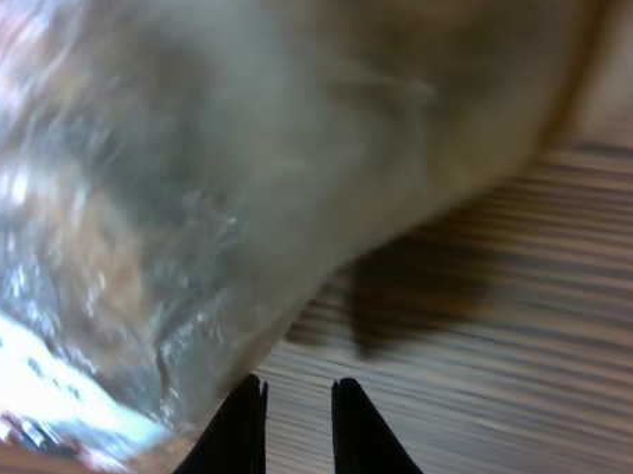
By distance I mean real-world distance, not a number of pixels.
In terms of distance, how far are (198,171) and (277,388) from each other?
0.06m

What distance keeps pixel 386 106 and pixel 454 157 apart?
0.01 m

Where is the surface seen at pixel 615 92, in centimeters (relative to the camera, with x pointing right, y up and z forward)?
(4.7, 2.3, 7.0)

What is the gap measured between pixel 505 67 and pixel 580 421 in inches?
3.02

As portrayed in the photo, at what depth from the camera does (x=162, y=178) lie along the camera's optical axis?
87 mm

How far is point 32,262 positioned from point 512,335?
106 mm

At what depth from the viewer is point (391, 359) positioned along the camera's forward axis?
102 mm

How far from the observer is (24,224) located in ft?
0.32

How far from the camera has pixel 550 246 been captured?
8.3cm

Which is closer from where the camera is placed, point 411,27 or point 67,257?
point 411,27

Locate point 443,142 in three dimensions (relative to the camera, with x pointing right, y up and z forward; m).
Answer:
(0.022, 0.016, 0.077)

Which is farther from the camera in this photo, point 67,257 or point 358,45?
point 67,257

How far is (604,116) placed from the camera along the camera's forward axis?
7.2cm

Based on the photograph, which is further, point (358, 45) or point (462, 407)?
point (462, 407)

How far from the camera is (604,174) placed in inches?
2.99

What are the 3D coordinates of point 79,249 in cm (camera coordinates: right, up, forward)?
(-5.1, -0.3, 9.7)

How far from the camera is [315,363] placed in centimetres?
10.9

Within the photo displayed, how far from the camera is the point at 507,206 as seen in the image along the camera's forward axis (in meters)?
0.08

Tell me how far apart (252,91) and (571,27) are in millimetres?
51

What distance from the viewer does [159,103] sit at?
0.08 metres

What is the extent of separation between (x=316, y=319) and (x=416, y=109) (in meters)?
0.05
